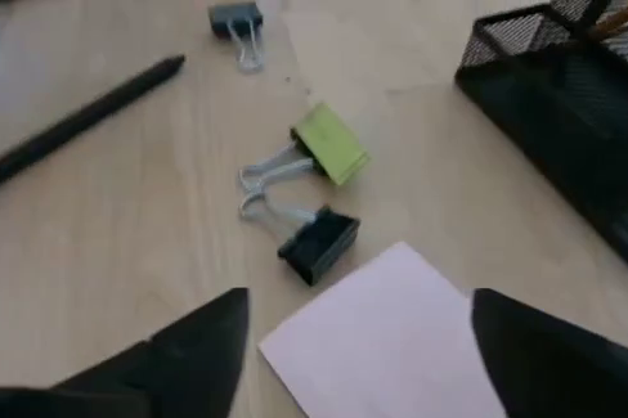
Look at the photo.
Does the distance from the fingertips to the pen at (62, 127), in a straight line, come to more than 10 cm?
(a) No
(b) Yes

b

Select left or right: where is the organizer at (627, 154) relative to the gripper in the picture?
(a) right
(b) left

a

